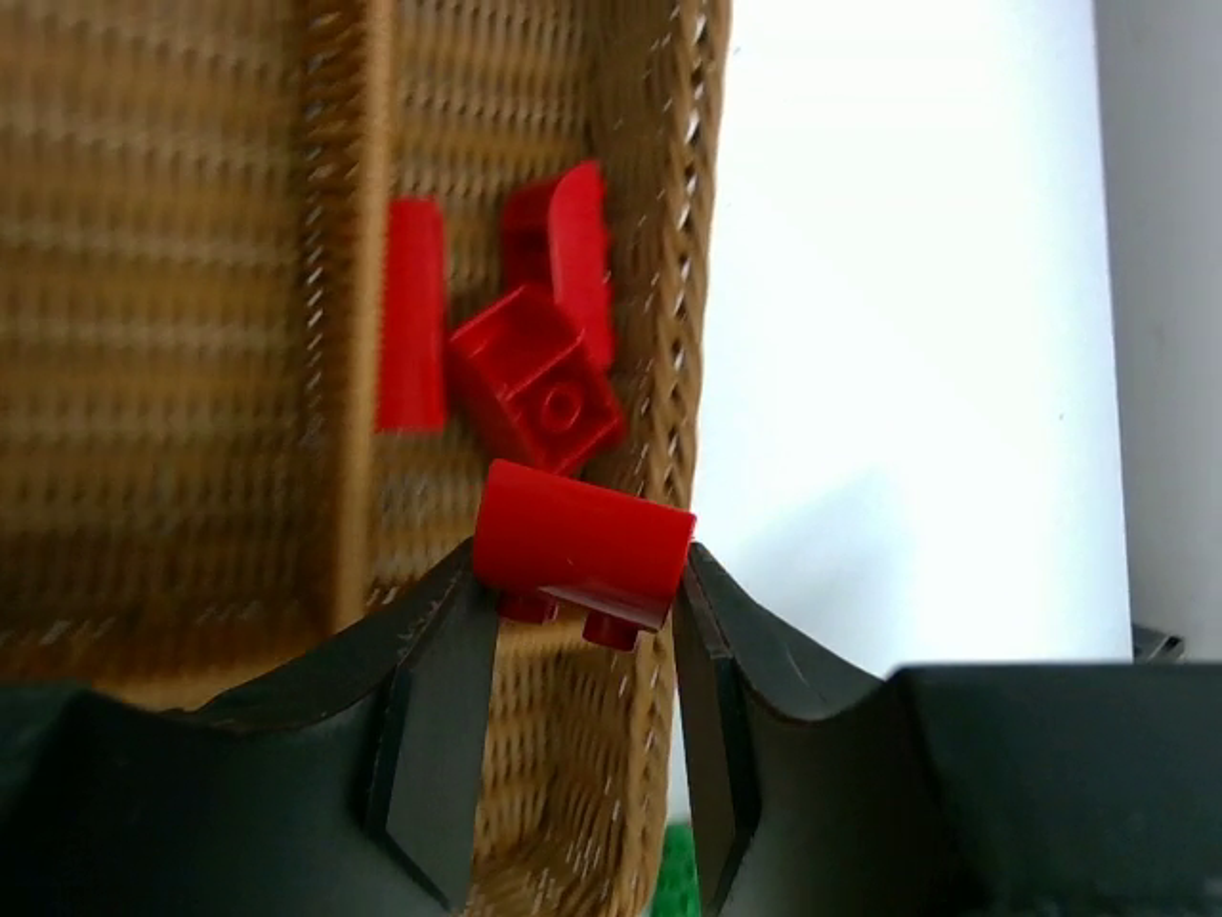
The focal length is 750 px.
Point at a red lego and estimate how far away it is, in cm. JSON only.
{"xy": [554, 230], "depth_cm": 21.9}
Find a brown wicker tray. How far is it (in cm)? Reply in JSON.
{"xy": [205, 153], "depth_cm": 19.5}
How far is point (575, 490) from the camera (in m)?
0.124
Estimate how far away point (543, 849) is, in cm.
28.3
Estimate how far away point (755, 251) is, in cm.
31.6
